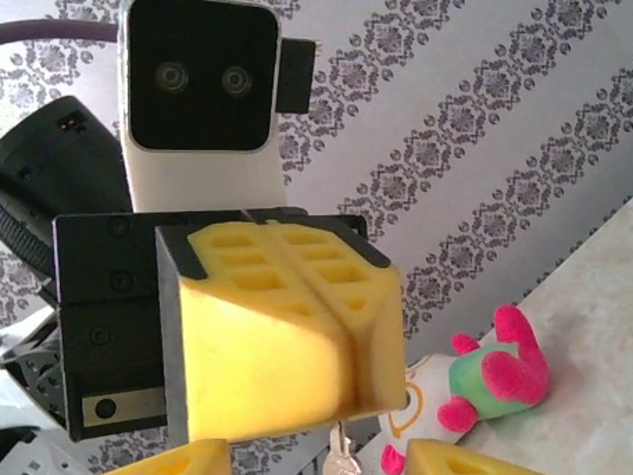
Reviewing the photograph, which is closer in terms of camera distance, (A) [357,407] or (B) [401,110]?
(A) [357,407]

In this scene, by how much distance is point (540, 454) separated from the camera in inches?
18.52

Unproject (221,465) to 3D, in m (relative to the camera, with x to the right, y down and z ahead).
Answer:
(-0.015, 0.036, 0.083)

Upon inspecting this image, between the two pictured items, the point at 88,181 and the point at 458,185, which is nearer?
the point at 88,181

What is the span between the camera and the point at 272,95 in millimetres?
164

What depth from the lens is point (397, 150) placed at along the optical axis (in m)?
0.697

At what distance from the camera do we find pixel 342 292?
0.110 meters

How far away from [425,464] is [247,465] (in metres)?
0.758

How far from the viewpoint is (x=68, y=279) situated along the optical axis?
0.146 m

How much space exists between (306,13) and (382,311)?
0.619 metres

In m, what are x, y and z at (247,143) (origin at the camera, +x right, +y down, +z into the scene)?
(-0.021, -0.028, 0.167)

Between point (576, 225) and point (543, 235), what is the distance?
0.153ft

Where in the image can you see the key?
(340,472)

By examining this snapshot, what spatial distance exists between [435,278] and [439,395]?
223 millimetres

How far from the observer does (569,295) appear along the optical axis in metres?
0.610

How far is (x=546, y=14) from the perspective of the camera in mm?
674

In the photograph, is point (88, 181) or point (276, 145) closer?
point (276, 145)

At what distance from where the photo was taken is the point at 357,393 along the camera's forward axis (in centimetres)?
9.4
